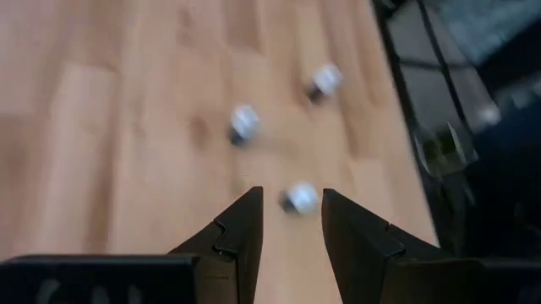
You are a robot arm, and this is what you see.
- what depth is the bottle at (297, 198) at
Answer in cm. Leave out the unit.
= 21.6
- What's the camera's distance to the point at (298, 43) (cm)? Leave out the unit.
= 32.4
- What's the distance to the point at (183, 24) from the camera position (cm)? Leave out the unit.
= 27.7
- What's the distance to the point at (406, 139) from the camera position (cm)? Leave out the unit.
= 33.1
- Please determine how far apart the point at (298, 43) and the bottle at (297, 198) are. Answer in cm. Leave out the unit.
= 19.9
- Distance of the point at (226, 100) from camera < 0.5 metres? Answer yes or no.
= yes
